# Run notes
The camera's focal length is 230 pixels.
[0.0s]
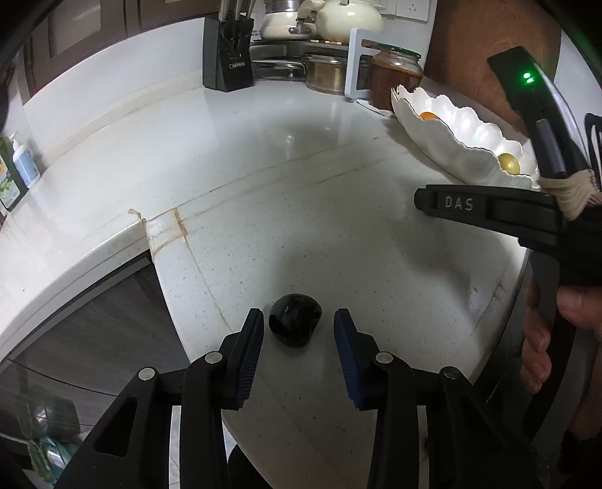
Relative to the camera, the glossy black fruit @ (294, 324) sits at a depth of 4.4 inches.
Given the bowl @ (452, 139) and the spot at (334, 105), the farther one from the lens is the spot at (334, 105).
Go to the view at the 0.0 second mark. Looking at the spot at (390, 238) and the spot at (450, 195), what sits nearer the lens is the spot at (450, 195).
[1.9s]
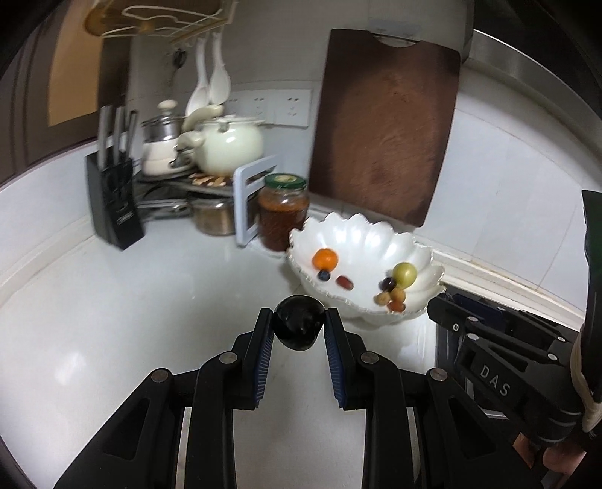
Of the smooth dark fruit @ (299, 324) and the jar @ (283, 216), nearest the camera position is the smooth dark fruit.
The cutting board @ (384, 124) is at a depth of 14.5 inches.
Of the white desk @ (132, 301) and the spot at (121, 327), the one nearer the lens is the spot at (121, 327).
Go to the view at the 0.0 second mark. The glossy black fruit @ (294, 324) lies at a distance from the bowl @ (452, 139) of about 9.5 inches.
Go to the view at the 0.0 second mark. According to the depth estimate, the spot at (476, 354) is 4.6 inches from the camera.
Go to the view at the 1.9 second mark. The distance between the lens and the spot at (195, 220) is 19.7 inches.
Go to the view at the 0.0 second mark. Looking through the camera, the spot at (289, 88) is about 17.8 inches away.
